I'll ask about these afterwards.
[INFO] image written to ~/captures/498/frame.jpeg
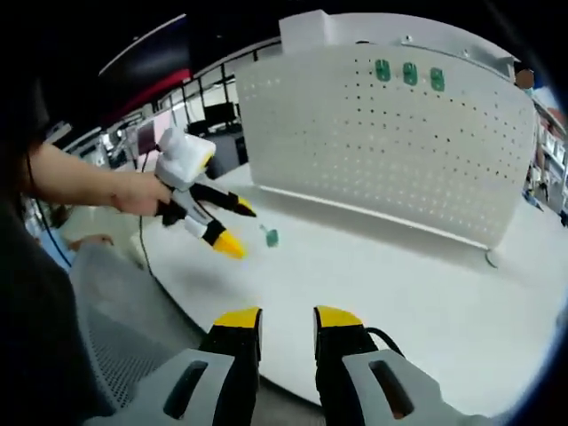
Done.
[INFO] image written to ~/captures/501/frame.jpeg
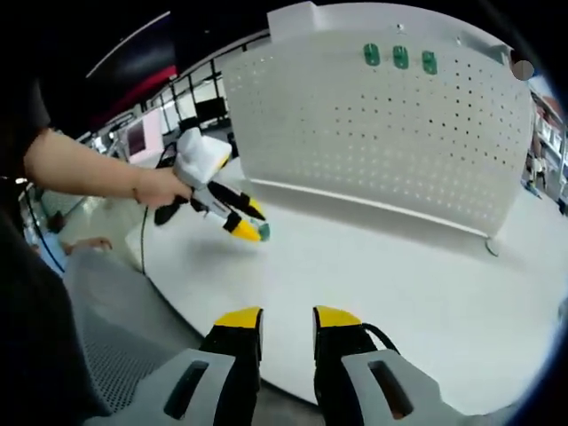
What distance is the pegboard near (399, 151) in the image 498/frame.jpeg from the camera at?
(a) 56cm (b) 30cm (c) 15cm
b
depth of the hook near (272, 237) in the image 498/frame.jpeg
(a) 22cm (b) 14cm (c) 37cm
c
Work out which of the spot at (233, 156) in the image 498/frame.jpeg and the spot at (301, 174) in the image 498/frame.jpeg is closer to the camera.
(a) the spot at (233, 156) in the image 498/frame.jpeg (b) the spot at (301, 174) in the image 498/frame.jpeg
b
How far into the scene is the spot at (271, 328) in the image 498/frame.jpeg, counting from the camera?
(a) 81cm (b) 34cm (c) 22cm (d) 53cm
c
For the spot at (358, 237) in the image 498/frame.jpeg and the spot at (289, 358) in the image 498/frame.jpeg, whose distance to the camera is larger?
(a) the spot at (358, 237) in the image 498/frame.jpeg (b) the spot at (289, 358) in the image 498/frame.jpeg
a
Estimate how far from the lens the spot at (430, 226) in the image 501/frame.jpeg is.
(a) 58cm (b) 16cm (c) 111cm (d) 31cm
d
